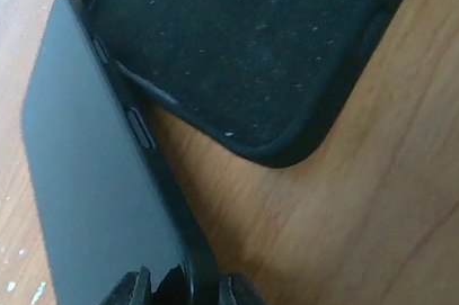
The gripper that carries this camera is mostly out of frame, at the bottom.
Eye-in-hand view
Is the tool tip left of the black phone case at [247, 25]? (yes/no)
Yes

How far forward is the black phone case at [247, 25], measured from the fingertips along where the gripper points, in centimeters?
5.7 cm

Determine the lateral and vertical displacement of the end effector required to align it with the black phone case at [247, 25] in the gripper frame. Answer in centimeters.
Right: 1.8 cm / up: 4.8 cm

